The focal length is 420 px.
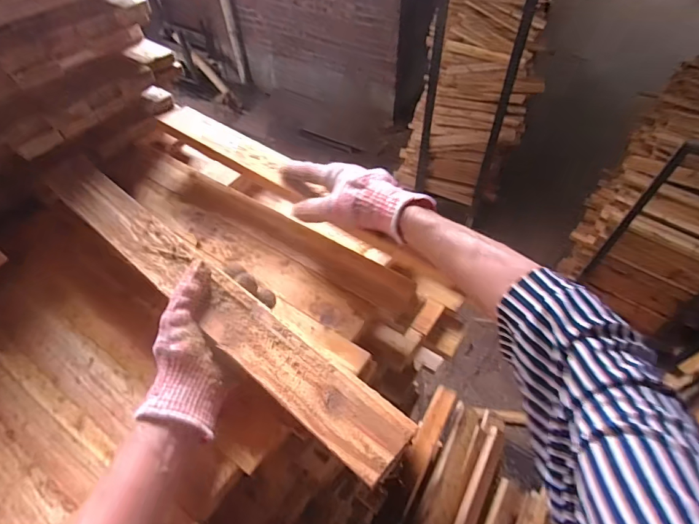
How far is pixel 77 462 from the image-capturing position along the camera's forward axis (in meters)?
0.381

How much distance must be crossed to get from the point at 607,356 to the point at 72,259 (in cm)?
56.4

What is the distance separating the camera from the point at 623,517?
195 mm

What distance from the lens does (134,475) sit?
0.314 meters

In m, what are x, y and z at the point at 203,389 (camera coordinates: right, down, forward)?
(-0.127, 0.111, 0.367)

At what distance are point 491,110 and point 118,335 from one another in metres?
2.694

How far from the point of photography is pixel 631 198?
1950 millimetres

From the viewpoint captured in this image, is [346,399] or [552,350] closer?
[552,350]

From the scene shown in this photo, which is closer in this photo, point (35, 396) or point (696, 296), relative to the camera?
point (35, 396)

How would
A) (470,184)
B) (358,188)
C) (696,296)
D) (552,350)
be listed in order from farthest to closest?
(470,184) > (696,296) > (358,188) > (552,350)

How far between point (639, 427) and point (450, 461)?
95.4 cm

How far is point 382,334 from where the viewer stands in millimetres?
529

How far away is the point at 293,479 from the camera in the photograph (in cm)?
47.2

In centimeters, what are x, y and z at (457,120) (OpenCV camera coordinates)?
(70.7, -92.8, 275.9)

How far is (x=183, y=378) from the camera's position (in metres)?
0.361

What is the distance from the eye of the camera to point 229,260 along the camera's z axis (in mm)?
517

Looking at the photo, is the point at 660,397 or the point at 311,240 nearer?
the point at 660,397

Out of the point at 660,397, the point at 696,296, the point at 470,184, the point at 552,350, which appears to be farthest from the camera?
the point at 470,184

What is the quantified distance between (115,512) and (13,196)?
510 millimetres

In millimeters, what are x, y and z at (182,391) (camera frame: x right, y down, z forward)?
(-141, 110, 357)

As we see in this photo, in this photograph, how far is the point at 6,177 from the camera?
0.588 metres

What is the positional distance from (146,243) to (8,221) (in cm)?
31.2

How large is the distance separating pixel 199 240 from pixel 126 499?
1.021 ft
